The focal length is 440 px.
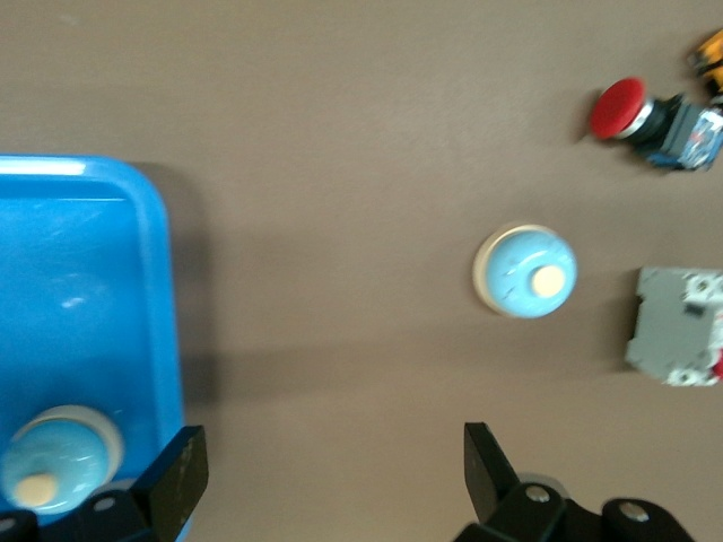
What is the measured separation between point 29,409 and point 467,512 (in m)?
0.323

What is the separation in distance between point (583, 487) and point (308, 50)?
0.388m

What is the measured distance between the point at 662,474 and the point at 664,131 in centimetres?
27.8

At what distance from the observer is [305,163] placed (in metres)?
0.281

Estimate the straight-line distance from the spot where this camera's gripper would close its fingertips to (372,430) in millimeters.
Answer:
169

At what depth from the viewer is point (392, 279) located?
0.993 ft

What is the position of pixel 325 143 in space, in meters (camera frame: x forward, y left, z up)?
(0.280, 0.024, 0.083)

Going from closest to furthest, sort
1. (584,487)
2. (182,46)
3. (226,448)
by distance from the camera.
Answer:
1. (182,46)
2. (226,448)
3. (584,487)

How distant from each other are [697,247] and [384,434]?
27.3 centimetres

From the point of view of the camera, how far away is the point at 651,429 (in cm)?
35.1

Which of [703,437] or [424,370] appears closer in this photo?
[424,370]

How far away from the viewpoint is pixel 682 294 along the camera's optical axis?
287mm

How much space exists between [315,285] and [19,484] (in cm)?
20.8

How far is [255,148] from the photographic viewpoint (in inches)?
10.85

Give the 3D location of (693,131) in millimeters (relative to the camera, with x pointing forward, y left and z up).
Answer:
(278, -211, 91)

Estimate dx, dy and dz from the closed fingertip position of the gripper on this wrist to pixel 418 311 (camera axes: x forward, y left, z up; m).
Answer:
(0.145, -0.049, 0.033)

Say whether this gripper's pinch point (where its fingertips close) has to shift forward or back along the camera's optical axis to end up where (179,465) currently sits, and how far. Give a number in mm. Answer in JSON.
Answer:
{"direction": "back", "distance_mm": 38}

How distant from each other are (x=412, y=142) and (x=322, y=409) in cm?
19.6

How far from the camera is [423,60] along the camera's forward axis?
0.910 ft

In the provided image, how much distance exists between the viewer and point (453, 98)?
0.932 ft

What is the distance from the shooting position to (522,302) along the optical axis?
279 mm

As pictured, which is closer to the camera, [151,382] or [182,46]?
[182,46]

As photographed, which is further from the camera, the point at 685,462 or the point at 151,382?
the point at 685,462

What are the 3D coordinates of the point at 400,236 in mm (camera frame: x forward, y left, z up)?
(297, -25, 25)

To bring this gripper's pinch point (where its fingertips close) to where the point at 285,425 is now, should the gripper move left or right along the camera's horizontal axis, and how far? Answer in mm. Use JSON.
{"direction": "left", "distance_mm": 46}

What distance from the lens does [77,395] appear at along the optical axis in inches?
11.24

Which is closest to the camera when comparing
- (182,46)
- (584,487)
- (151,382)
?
(182,46)
